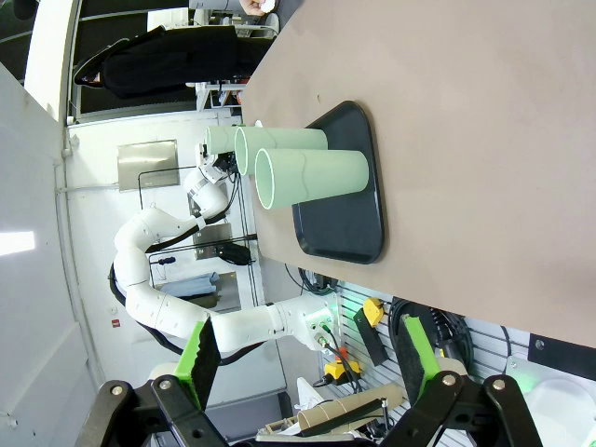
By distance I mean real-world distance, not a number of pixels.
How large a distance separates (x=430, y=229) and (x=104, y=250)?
4262mm

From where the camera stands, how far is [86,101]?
359.9 centimetres

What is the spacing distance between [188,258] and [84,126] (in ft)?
7.34

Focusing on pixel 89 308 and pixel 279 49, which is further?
pixel 89 308

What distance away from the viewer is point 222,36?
2.04m

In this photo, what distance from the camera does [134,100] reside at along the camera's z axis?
383.6cm

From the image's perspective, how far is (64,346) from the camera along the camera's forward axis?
2.86m

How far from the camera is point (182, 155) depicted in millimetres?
4045

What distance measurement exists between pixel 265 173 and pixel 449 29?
0.33 m

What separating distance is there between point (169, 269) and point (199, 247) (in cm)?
46.6

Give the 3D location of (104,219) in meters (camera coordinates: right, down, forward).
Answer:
(-2.473, -0.149, 3.731)

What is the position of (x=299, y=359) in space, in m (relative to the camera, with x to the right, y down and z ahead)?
(-0.042, 1.608, 4.024)

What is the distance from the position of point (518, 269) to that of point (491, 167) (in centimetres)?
10.6

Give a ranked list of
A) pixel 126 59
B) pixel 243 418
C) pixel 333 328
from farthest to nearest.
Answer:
1. pixel 243 418
2. pixel 126 59
3. pixel 333 328

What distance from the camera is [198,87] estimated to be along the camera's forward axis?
126.81 inches

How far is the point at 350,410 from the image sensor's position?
670mm

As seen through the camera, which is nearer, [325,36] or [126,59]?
[325,36]

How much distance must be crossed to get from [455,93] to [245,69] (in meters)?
2.31

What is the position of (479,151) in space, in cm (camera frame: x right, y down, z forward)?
(18.3, -8.3, 31.2)

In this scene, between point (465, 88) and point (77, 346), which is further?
point (77, 346)

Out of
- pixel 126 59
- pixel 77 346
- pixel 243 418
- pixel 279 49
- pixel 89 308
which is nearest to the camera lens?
pixel 279 49

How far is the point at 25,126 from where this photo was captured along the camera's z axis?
2341 mm

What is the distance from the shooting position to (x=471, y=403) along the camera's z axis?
8.7 centimetres
